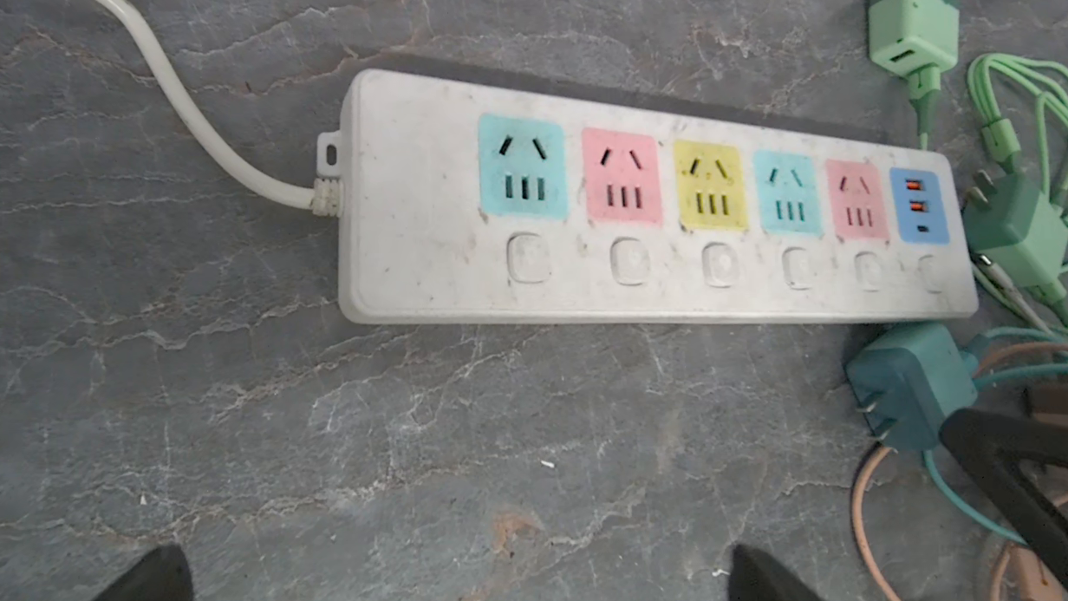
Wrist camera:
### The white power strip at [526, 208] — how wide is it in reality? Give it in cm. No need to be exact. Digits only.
8

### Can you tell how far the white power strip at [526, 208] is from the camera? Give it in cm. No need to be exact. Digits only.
20

